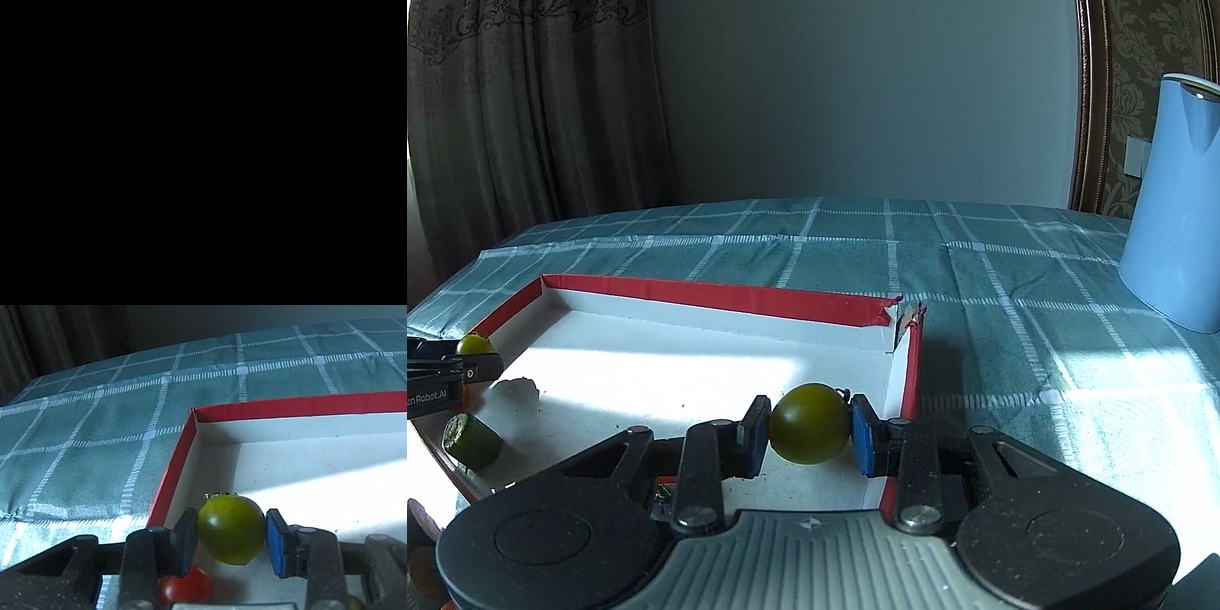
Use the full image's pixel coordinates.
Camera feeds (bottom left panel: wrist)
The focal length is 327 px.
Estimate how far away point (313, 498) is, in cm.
20.2
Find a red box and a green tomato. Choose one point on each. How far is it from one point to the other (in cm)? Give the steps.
Red box: at (172, 478), depth ≈ 19.8 cm
Green tomato: at (231, 529), depth ≈ 13.5 cm
Gap across the image ≈ 3.9 cm
Depth gap = 19.8 − 13.5 = 6.3 cm
Distance = √(gap across the image² + depth gap²) = √(3.9² + 6.3²) = 7.4 cm
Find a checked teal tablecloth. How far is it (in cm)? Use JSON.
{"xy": [76, 438], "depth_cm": 31.1}
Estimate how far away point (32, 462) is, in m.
0.288
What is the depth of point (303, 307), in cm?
98.2
